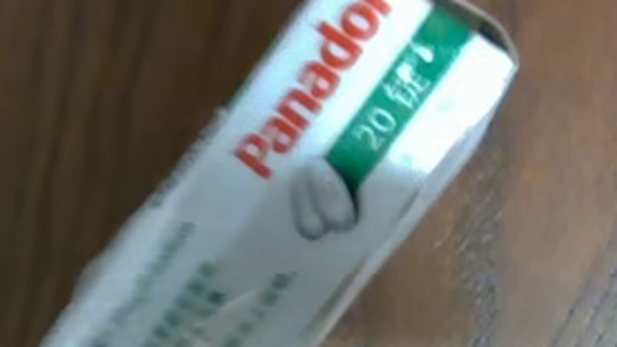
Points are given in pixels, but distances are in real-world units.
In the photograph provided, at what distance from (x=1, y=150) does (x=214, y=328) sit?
7.6 centimetres

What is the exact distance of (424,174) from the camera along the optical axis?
8.0cm

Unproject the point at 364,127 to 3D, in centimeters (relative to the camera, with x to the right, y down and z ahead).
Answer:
(0.6, -0.5, 7.8)

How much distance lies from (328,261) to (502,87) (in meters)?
0.026

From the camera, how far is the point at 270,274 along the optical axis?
0.262 feet

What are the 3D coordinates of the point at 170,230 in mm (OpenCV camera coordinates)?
(-16, 6, 80)

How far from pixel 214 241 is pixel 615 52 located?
0.083m

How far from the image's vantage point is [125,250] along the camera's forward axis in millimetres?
83

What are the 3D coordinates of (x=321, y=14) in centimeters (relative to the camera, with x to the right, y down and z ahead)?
(0.1, -1.6, 7.7)

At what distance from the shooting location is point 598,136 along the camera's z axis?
0.130 meters

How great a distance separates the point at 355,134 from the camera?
0.078 meters

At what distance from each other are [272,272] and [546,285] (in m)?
0.070

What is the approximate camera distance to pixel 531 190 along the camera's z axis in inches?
5.17

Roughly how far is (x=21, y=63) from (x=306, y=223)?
8.0 centimetres

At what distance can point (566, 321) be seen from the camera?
0.436 feet

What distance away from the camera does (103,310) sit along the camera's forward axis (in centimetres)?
8.2

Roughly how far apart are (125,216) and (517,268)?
72 millimetres

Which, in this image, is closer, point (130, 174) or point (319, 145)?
point (319, 145)

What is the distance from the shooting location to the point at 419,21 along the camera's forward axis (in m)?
0.077

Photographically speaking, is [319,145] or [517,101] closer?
[319,145]
